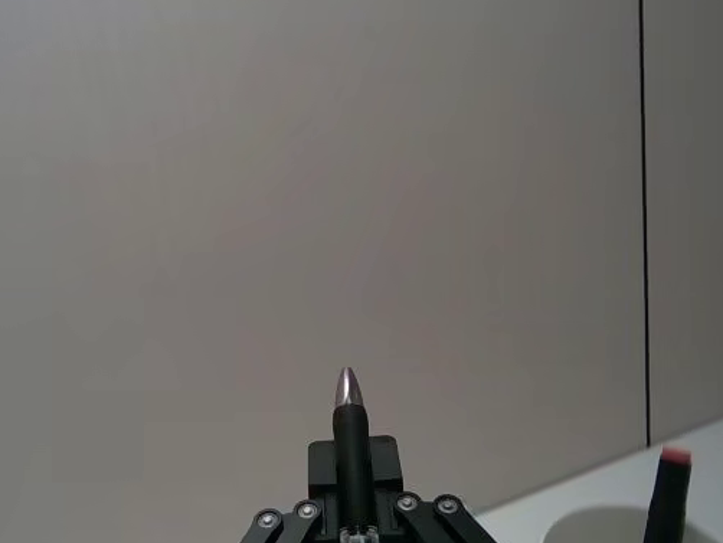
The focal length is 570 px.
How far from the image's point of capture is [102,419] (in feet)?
1.166

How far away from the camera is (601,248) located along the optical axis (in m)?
0.496

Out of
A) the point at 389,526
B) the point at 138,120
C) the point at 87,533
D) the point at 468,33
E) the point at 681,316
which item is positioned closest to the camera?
the point at 389,526

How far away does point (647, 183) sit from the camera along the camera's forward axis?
1.654 feet

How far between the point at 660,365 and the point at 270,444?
1.245 ft

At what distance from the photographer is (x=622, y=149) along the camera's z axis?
1.596 ft

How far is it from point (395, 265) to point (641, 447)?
0.333 meters

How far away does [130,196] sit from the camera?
1.116 ft

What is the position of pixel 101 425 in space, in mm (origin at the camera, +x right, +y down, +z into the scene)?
(-167, 99, 356)

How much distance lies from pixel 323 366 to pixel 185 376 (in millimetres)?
98

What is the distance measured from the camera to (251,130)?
36.2 centimetres

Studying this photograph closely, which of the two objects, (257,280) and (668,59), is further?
(668,59)

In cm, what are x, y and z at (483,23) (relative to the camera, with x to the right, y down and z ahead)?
(8.8, -17.9, 41.3)

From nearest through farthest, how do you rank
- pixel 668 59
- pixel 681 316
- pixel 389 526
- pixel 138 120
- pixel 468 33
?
pixel 389 526, pixel 138 120, pixel 468 33, pixel 668 59, pixel 681 316

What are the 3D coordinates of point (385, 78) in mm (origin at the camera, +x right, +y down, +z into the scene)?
(16, -133, 391)

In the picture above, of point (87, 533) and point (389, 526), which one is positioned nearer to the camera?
point (389, 526)

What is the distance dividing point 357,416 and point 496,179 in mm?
311

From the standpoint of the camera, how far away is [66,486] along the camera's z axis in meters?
0.353

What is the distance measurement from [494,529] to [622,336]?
20.6 centimetres

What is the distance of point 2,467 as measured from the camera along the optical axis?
1.104ft

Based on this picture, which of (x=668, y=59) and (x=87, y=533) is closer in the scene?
(x=87, y=533)

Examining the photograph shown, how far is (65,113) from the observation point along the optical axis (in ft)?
1.047

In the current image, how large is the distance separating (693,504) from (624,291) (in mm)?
182
